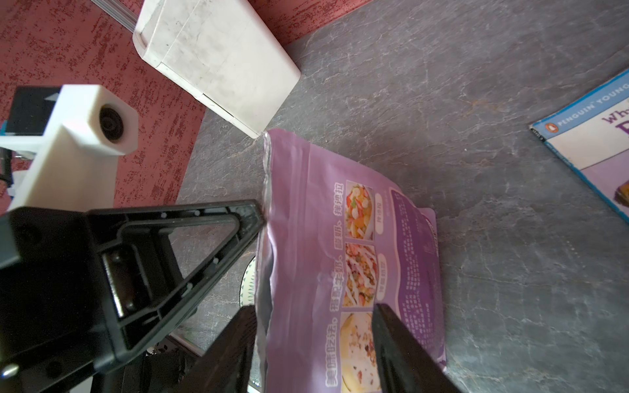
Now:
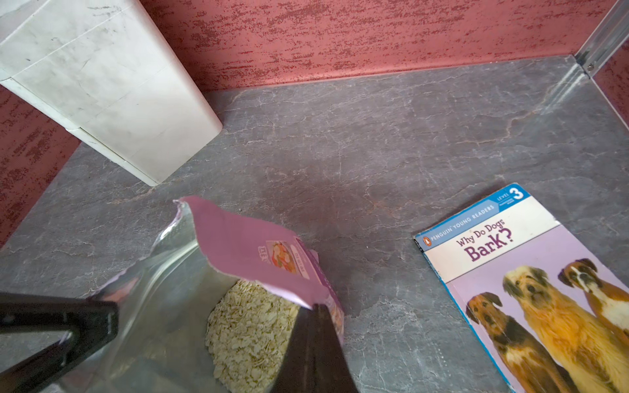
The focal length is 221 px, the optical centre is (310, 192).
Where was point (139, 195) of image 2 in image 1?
[247, 147]
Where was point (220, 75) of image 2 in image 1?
[292, 24]
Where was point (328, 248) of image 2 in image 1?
[419, 158]
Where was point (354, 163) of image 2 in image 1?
[444, 65]
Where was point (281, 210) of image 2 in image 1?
[365, 133]
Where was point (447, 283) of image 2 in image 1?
[584, 169]
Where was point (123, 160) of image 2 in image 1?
[232, 117]
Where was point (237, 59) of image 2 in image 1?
[304, 0]
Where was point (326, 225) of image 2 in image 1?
[414, 137]
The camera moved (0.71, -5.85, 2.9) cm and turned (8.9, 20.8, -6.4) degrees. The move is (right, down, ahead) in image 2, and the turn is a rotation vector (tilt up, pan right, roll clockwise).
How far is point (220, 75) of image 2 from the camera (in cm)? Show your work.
Match in image 1: (292, 24)
Lens distortion: small, but non-square pixels can throw off triangulation
Depth ≈ 56.7 cm
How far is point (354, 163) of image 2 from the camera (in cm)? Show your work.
Match in image 1: (444, 65)
Lens distortion: small, but non-square pixels can throw off triangulation
Depth ≈ 38.8 cm
